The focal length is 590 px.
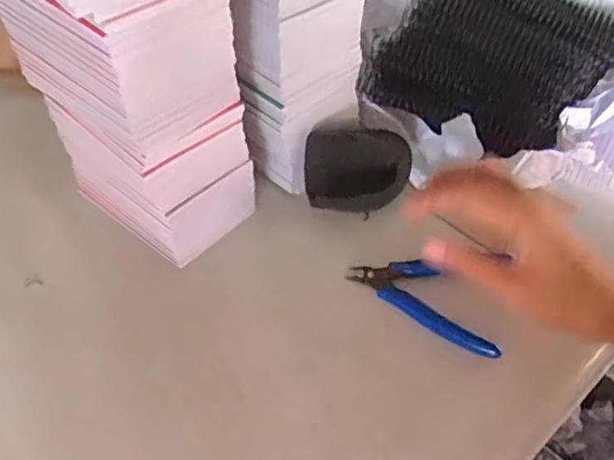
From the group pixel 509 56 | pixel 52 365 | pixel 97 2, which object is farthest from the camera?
pixel 509 56

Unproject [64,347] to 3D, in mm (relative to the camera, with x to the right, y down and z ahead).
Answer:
(-164, 81, 414)

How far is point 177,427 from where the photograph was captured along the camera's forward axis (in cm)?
36.5

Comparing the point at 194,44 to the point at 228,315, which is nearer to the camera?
the point at 194,44

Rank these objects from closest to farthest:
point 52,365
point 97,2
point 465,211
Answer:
point 97,2, point 465,211, point 52,365

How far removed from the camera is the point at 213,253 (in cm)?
46.8

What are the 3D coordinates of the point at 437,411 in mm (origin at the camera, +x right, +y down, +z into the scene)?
(84, 118, 371)

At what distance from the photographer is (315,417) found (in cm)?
36.6

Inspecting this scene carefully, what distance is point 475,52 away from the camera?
0.48 meters

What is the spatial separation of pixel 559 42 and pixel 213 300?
33.5cm

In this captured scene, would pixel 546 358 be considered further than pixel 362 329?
No

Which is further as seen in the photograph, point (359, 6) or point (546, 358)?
point (359, 6)

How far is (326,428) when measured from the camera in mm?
361

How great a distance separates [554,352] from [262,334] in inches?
7.85

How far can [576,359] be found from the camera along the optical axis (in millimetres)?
367

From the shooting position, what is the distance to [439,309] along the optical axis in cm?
41.3

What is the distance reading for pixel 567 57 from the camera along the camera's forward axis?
454mm

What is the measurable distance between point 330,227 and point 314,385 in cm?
14.8

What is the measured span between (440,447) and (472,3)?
360 millimetres

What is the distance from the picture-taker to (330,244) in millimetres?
477

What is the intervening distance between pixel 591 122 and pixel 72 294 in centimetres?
43.4

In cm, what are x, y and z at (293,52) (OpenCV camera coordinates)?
(-0.8, -11.9, 40.9)

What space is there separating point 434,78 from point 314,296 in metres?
0.20
